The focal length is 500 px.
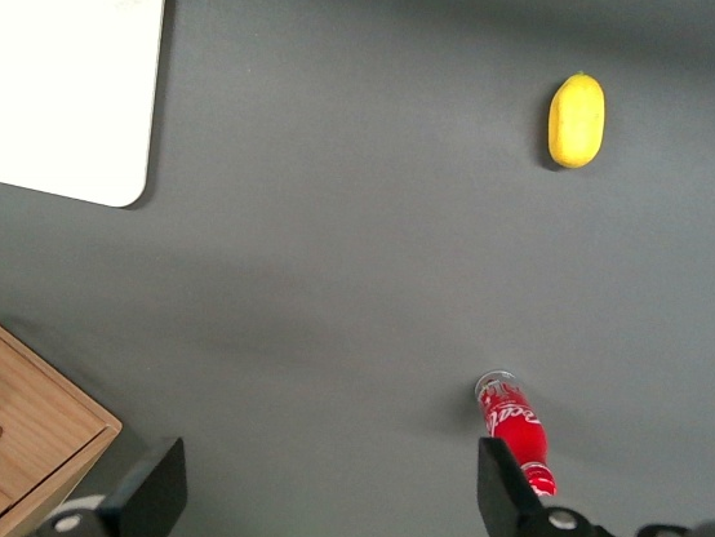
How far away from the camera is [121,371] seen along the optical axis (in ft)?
1.950

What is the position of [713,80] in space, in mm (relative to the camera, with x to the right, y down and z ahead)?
(351, -186, 490)

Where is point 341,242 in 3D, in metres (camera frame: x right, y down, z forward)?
(-0.018, -0.029, 0.545)

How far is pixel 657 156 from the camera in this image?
0.508 meters

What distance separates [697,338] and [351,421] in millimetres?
400

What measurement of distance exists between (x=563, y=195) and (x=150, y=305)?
474 mm

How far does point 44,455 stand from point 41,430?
0.105ft

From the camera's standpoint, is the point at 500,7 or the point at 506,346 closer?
the point at 500,7

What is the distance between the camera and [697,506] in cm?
58.6

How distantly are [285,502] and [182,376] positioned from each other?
206 millimetres

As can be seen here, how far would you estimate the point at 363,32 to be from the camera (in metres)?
0.501

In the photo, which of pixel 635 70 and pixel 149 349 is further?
pixel 149 349

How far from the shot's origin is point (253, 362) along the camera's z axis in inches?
22.89

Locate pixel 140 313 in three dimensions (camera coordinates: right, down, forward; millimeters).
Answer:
(-254, 52, 577)

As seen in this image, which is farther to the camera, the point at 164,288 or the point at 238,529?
the point at 238,529

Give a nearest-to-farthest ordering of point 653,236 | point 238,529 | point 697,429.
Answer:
point 653,236
point 697,429
point 238,529

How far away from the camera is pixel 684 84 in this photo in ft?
1.614

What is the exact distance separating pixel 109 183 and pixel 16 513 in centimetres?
33.4

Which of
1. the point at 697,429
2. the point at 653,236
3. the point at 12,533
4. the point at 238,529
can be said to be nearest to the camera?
the point at 12,533

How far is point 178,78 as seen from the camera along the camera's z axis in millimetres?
520

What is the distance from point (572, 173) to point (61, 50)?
54.9 cm

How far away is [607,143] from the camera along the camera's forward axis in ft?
1.667

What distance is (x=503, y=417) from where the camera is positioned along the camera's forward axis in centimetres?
47.4
